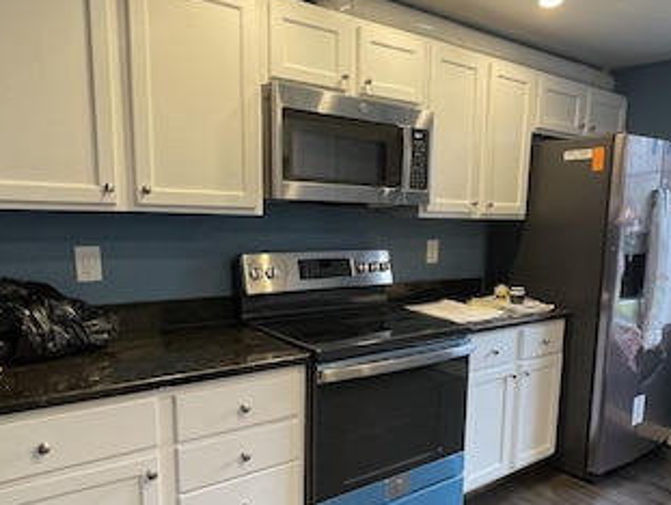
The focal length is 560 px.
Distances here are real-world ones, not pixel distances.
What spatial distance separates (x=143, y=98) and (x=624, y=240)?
2.25 metres

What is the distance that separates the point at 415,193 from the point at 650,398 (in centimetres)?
191

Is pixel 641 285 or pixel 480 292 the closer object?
pixel 641 285

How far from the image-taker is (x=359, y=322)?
7.97 feet

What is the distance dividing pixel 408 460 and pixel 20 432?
1.37 meters

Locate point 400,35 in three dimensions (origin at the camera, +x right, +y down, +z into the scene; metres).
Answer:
(0.31, -0.94, 2.53)

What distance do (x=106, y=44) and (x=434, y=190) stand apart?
148cm

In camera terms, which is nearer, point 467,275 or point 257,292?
point 257,292

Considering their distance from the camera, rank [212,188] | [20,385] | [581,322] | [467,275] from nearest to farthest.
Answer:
[20,385] → [212,188] → [581,322] → [467,275]

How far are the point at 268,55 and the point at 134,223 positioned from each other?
0.81 meters

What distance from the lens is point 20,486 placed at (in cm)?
153

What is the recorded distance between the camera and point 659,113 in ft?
11.1

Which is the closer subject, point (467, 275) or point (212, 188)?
point (212, 188)

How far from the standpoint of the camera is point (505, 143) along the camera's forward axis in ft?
9.66

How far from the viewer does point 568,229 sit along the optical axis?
9.38ft

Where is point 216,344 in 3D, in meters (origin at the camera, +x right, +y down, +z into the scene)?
(-0.41, 0.34, 2.08)

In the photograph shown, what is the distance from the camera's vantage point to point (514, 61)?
3044mm

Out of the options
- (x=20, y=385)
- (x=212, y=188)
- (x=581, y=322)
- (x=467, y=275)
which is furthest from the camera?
(x=467, y=275)

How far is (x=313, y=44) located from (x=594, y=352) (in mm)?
2013

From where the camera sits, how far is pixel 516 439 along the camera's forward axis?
2724mm

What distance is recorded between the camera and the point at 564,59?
3.42 meters

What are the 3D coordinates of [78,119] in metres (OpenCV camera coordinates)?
(-0.77, -0.40, 1.91)

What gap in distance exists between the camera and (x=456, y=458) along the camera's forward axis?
2.37 m
